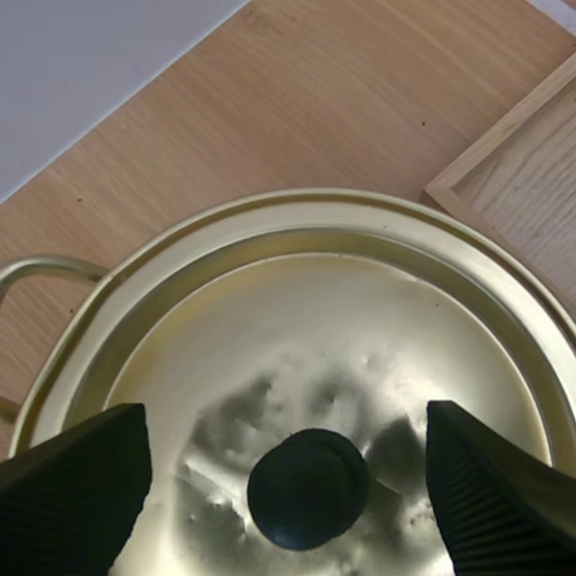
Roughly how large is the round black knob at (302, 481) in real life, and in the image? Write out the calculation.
Physical size ≈ 2.5 cm
Edges: (275, 446), (341, 533)
Apparent size = √((341 - 275)² + (533 - 446)²) = 109 px
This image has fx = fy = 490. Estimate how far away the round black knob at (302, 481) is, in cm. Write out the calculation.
Distance from the camera = focal length · physical size / apparent size = 490 · 2.5 / 109 = 11.2 cm
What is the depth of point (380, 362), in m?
0.140
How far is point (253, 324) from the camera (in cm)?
14.6
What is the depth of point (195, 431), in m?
0.138
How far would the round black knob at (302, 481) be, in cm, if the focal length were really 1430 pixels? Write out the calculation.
Distance from the camera = focal length · physical size / apparent size = 1430 · 2.5 / 109 = 32.8 cm
